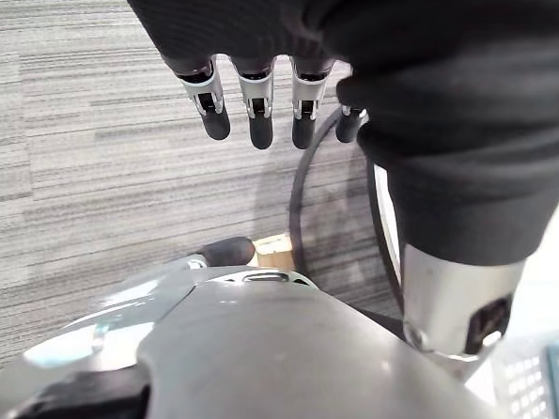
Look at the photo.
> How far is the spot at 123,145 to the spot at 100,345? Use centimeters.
53.5 centimeters
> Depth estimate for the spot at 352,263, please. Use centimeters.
63.2 centimeters
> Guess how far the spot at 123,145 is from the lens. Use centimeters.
57.8 centimeters
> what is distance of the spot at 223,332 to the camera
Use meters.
0.125 meters
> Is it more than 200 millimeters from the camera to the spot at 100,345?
no
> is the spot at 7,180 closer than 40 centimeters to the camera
no
